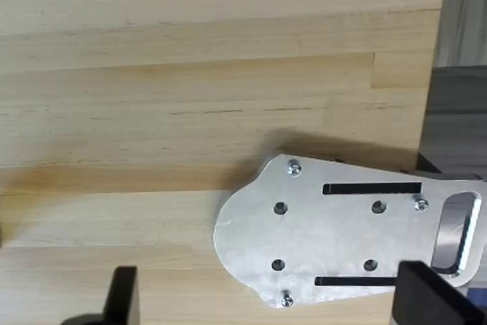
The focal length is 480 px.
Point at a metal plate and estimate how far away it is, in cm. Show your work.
Location: (339, 238)
Endpoints: (216, 223), (481, 255)
Span in pixels = sqrt((481 - 216)**2 + (255 - 223)**2) = 267 px
True span ~ 30.4 cm
Distance = focal length * true span / span in pixels = 480 * 30.4 / 267 = 54.7 cm
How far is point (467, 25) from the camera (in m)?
1.124
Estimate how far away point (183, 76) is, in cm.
47.1
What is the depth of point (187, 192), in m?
0.527
